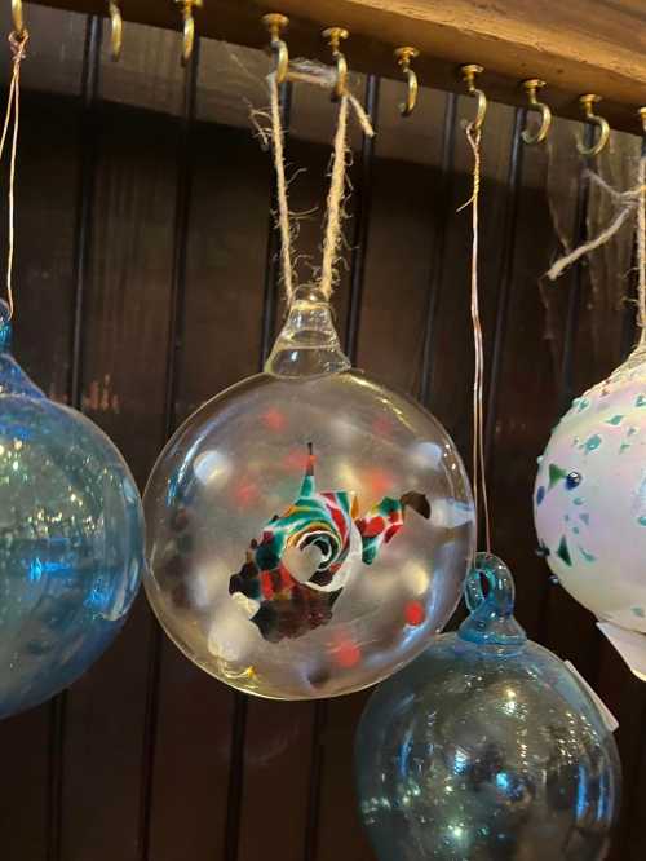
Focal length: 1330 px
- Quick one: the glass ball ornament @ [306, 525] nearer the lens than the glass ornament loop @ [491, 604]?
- yes
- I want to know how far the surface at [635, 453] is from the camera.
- 39.3cm
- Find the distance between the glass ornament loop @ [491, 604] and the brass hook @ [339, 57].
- 17.6cm
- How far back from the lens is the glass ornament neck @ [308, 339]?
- 38.5cm
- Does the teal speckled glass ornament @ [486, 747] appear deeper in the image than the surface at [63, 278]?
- no
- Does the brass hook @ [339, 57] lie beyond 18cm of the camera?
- yes
